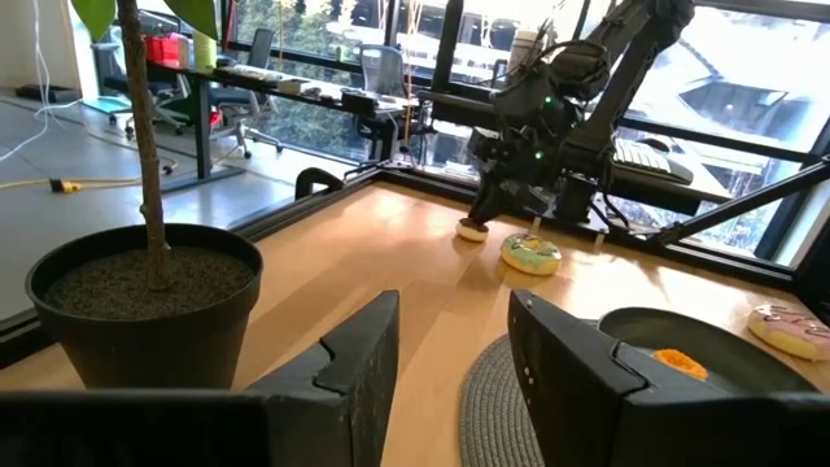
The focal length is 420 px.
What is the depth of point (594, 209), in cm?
77.3
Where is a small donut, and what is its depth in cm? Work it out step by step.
Location: (532, 253)
Edges: (502, 243), (557, 265)
Size in the image = √((557 − 502)² + (265 − 243)²) = 59 px
Physical size ≈ 7.9 cm
Depth = focal length × physical size / size in the image = 420 × 7.9 / 59 = 56.2 cm
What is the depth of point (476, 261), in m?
0.568
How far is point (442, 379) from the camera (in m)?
0.347
